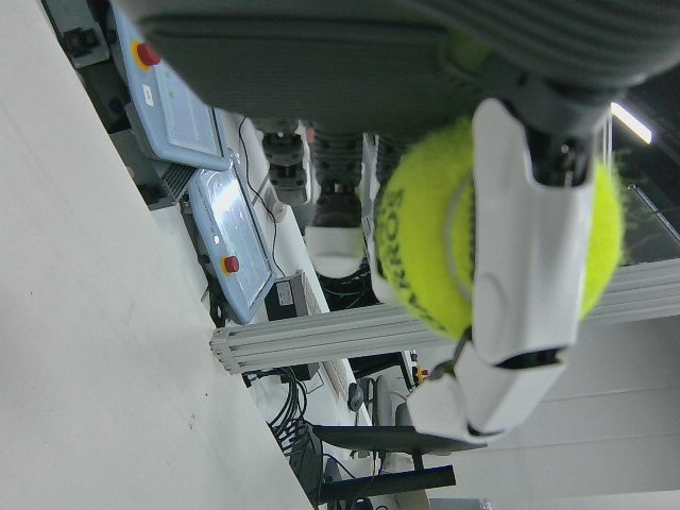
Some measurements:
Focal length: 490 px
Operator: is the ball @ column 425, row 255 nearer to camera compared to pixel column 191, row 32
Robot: no
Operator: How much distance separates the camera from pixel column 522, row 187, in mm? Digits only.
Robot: 76
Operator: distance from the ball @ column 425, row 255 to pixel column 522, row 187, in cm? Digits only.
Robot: 3.1
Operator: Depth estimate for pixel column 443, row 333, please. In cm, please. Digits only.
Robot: 11.1
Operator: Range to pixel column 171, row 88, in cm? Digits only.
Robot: 67.6
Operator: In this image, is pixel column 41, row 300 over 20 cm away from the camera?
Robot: yes
